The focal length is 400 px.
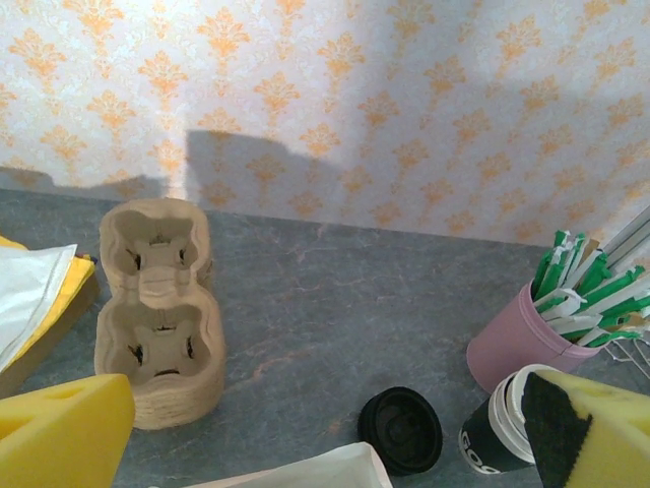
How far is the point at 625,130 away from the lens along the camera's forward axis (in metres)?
0.602

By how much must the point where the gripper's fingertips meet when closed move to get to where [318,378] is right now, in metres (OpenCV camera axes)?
(-0.003, 0.136, 0.416)

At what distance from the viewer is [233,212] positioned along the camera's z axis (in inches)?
26.47

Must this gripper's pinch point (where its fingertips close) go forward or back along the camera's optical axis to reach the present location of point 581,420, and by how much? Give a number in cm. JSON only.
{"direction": "back", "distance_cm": 2.1}

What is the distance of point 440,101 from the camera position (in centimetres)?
54.9

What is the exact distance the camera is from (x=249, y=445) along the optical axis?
44.1cm

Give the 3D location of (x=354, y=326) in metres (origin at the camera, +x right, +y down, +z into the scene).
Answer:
(0.050, 0.117, 0.573)

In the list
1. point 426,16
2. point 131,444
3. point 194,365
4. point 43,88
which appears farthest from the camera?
point 43,88

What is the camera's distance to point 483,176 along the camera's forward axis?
0.653 metres

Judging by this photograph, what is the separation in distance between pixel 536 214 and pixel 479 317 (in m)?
0.241

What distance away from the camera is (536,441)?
88 millimetres

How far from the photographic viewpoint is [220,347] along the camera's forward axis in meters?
0.357

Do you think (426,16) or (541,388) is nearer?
(541,388)

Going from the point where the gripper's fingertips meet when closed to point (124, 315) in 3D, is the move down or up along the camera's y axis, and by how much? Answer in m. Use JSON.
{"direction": "down", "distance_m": 0.031}

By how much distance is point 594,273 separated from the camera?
47.7 cm

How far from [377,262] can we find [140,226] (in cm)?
37.5

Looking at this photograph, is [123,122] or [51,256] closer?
[51,256]

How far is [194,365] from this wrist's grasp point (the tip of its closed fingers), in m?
0.322

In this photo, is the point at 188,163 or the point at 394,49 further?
the point at 188,163

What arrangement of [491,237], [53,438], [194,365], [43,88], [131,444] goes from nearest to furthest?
1. [53,438]
2. [194,365]
3. [131,444]
4. [43,88]
5. [491,237]

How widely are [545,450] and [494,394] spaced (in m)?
0.385

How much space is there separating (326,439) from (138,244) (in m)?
0.310

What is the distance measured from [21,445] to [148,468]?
1.366 ft

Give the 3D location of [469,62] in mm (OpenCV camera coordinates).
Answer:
(193, -235, 512)

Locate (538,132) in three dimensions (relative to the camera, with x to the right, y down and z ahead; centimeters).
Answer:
(32.9, -16.9, 59.6)

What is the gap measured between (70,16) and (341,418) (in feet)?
1.834

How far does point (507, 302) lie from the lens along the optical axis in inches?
26.26
